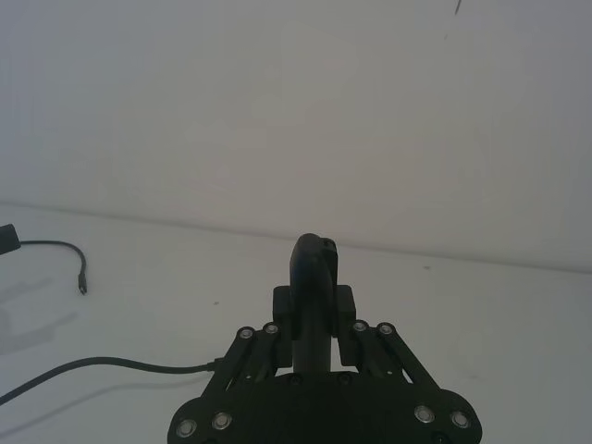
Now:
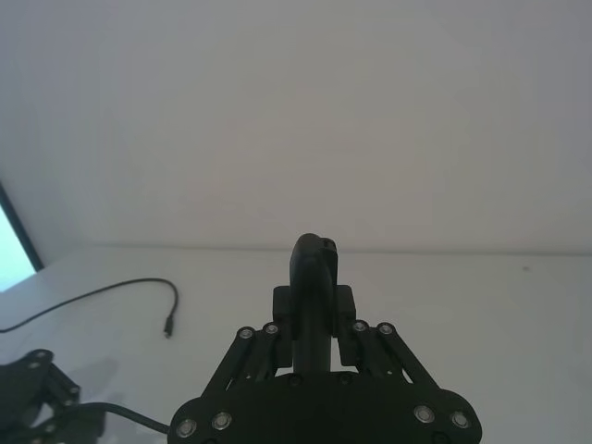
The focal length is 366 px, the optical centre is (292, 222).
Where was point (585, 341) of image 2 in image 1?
[500, 331]
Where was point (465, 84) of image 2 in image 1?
[424, 79]
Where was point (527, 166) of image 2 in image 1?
[470, 167]
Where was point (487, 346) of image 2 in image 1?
[416, 331]
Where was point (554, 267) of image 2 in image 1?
[481, 265]
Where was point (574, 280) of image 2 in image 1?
[497, 277]
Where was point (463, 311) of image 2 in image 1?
[398, 297]
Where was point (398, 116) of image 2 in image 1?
[357, 101]
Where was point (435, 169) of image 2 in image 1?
[386, 159]
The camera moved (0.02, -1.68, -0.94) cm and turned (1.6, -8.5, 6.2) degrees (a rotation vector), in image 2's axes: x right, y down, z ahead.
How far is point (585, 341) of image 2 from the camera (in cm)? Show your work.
Match in image 1: (500, 331)
Lens distortion: small
Without the rotation = (500, 331) rotated by (-1.6, 8.5, -6.2) degrees = (594, 326)
Parallax in y = 326 - 341 = -15 px
Pixels from centre = 326 - 222 = 104 px
Depth = (focal length * move down - pixels from centre * move ahead) / parallax = (366 * (-1.68) - 104 * (-0.94)) / (-15) = (-614.88 - (-97.76)) / (-15) = -517.12 / (-15) = 34.5 cm
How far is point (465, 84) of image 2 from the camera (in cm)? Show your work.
Match in image 1: (424, 79)
Lens distortion: small
Without the rotation = (424, 79) rotated by (-1.6, 8.5, -6.2) degrees = (470, 65)
Parallax in y = 65 - 84 = -19 px
Pixels from centre = 65 - 222 = -157 px
Depth = (focal length * move down - pixels from centre * move ahead) / parallax = (366 * (-1.68) - (-157) * (-0.94)) / (-19) = (-614.88 - 147.58) / (-19) = -762.46 / (-19) = 40.1 cm
